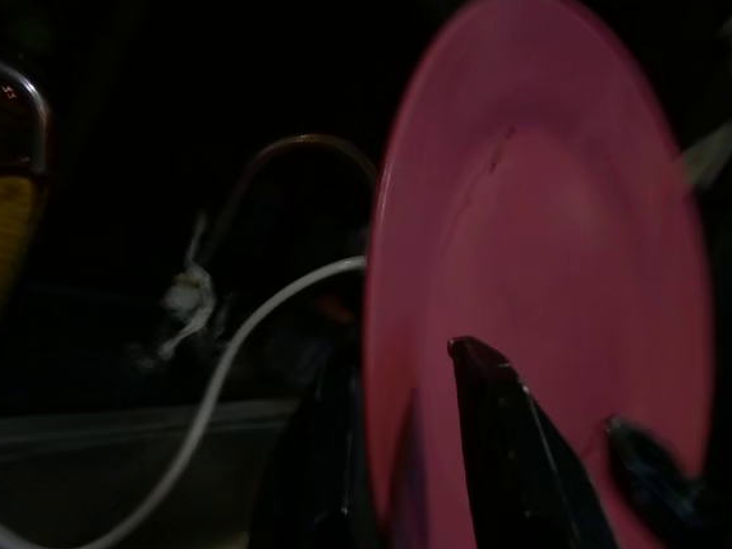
Depth check: which is nearer the camera, point (x=376, y=199) or point (x=696, y=255)?
Answer: point (x=376, y=199)
Depth check: which is nearer the camera, point (x=617, y=411) or point (x=532, y=290)?
Answer: point (x=532, y=290)
Depth check: which is nearer the camera, point (x=546, y=450) or point (x=673, y=324)?
Answer: point (x=546, y=450)
What is the depth value of point (x=556, y=45)? No need to be exact. Don't use digits.
Answer: sixteen centimetres
How far is point (x=617, y=411) located from point (x=532, y=290)? No need to be exact. Don't use digits.
Answer: seven centimetres
Straight-line distance, point (x=696, y=255) to point (x=673, y=324)? No need to be exact. Don't use digits.
Answer: three centimetres
